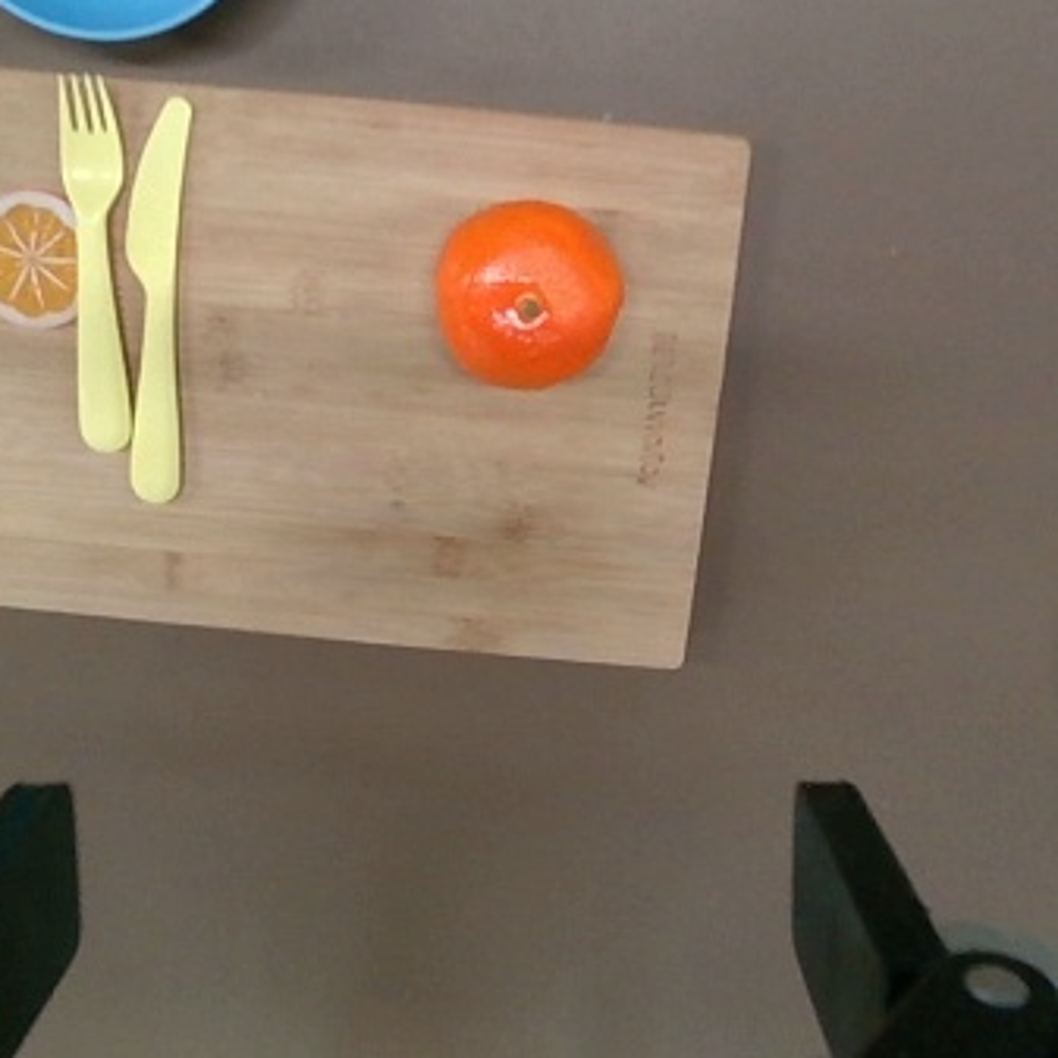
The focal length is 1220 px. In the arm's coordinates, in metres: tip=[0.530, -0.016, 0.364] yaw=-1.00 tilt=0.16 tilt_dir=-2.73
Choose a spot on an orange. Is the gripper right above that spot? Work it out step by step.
Orange: pixel (529, 280)
Spot straight below the gripper: (508, 314)
Offset right in the image ≈ 0.008 m
Offset up in the image ≈ 0.013 m
Image right, in the arm's axes = (cos(yaw), sin(yaw)) = (cos(-1.00), sin(-1.00)) = (0.540, -0.841)
Image up, in the arm's axes = (-sin(yaw), cos(yaw)) = (0.841, 0.540)
Move = offset right × image right + offset up × image up = 0.008 × (0.540, -0.841) + 0.013 × (0.841, 0.540) = (0.015, 0.000) m
Target = tip + move = (0.530, -0.016) + (0.015, 0.000) = (0.545, -0.016) m
Distance to move = √(0.015² + 0.000²) = 0.015 m
Lined up (within 0.02 m)? 0.015 < 0.02, so yes
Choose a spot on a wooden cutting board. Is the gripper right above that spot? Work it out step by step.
Wooden cutting board: pixel (384, 500)
Spot straight below the gripper: (508, 314)
Offset right in the image ≈ -0.057 m
Offset up in the image ≈ -0.095 m
Image right, in the arm's axes = (cos(yaw), sin(yaw)) = (cos(-1.00), sin(-1.00)) = (0.540, -0.841)
Image up, in the arm's axes = (-sin(yaw), cos(yaw)) = (0.841, 0.540)
Move = offset right × image right + offset up × image up = -0.057 × (0.540, -0.841) + (-0.095) × (0.841, 0.540) = (-0.111, -0.003) m
Target = tip + move = (0.530, -0.016) + (-0.111, -0.003) = (0.419, -0.019) m
Distance to move = √((-0.111)² + (-0.003)²) = 0.111 m
Lined up (within 0.02 m)? 0.111 ≥ 0.02, so no
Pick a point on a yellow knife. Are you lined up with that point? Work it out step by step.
Yellow knife: pixel (161, 177)
Spot straight below the gripper: (508, 314)
Offset right in the image ≈ -0.145 m
Offset up in the image ≈ 0.048 m
Image right, in the arm's axes = (cos(yaw), sin(yaw)) = (cos(-1.00), sin(-1.00)) = (0.540, -0.841)
Image up, in the arm's axes = (-sin(yaw), cos(yaw)) = (0.841, 0.540)
Move = offset right × image right + offset up × image up = -0.145 × (0.540, -0.841) + 0.048 × (0.841, 0.540) = (-0.038, 0.148) m
Target = tip + move = (0.530, -0.016) + (-0.038, 0.148) = (0.492, 0.132) m
Distance to move = √((-0.038)² + 0.148²) = 0.153 m
Lined up (within 0.02 m)? 0.153 ≥ 0.02, so no
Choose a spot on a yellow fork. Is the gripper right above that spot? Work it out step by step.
Yellow fork: pixel (89, 133)
Spot straight below the gripper: (508, 314)
Offset right in the image ≈ -0.173 m
Offset up in the image ≈ 0.067 m
Image right, in the arm's axes = (cos(yaw), sin(yaw)) = (cos(-1.00), sin(-1.00)) = (0.540, -0.841)
Image up, in the arm's axes = (-sin(yaw), cos(yaw)) = (0.841, 0.540)
Move = offset right × image right + offset up × image up = -0.173 × (0.540, -0.841) + 0.067 × (0.841, 0.540) = (-0.037, 0.182) m
Target = tip + move = (0.530, -0.016) + (-0.037, 0.182) = (0.493, 0.166) m
Distance to move = √((-0.037)² + 0.182²) = 0.186 m
Lined up (within 0.02 m)? 0.186 ≥ 0.02, so no
